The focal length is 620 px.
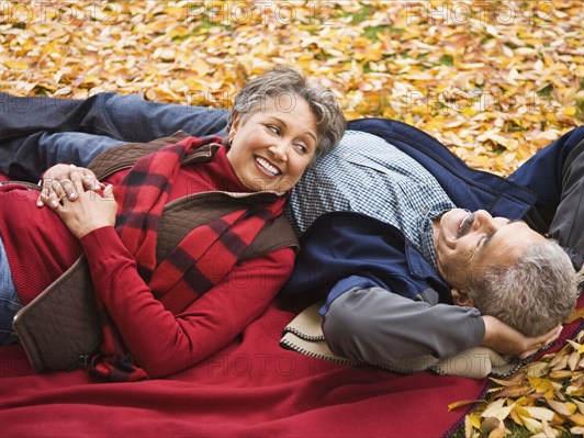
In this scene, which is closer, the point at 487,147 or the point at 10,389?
the point at 10,389

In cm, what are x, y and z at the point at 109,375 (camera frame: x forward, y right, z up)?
(257, -76, -65)

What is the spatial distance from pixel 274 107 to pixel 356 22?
3.76m

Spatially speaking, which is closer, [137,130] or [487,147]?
[137,130]

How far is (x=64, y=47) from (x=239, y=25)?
1.75 meters

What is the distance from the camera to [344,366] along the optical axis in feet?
9.11

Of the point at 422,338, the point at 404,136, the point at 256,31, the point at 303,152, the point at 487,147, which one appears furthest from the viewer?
the point at 256,31

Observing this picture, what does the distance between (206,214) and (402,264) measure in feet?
3.06

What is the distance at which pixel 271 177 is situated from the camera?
296 centimetres

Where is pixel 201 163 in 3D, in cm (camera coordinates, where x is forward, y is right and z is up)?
(307, -45, 28)

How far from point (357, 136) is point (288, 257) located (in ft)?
3.13

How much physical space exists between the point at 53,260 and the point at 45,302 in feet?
0.64

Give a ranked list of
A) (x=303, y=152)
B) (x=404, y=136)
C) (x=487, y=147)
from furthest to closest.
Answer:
(x=487, y=147)
(x=404, y=136)
(x=303, y=152)

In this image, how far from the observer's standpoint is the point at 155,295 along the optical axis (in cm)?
269

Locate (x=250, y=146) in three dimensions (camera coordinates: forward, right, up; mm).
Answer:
(2936, -195, 344)

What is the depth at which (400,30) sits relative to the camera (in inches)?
245

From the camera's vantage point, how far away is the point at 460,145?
462 centimetres

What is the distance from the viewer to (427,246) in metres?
3.04

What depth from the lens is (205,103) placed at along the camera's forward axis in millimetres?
5092

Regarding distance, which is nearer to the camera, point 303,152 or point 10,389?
point 10,389

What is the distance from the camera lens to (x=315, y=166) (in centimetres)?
324

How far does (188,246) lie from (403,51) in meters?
3.95

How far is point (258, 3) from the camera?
679 cm
